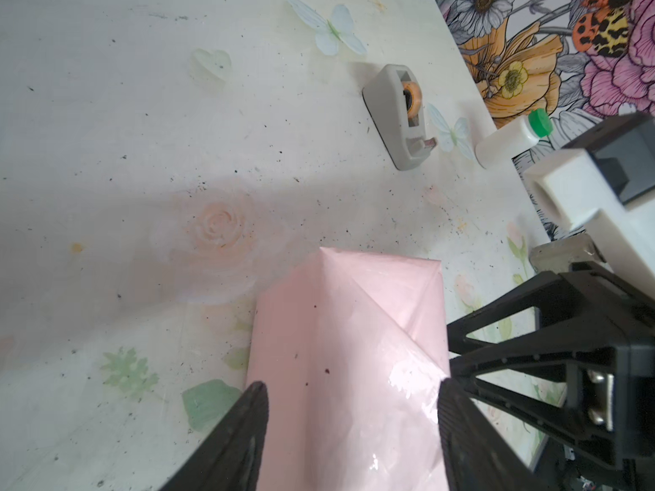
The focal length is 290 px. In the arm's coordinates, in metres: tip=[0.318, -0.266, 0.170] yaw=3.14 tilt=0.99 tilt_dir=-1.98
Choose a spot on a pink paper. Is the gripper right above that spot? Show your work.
Pink paper: at (349, 355)
Spot straight below the gripper: (317, 394)
Gap right in the image ≈ 0.012 m
Gap up in the image ≈ 0.014 m
Image right, in the arm's axes = (cos(yaw), sin(yaw)) = (cos(3.14), sin(3.14)) = (-1.000, 0.002)
Image up, in the arm's axes = (-sin(yaw), cos(yaw)) = (-0.002, -1.000)
Move = gap right × image right + gap up × image up = 0.012 × (-1.000, 0.002) + 0.014 × (-0.002, -1.000) = (-0.012, -0.014) m
Target = tip + move = (0.318, -0.266) + (-0.012, -0.014) = (0.306, -0.280) m
Distance to move = √((-0.012)² + (-0.014)²) = 0.018 m
Lined up (within 0.02 m)? 0.018 < 0.02, so yes
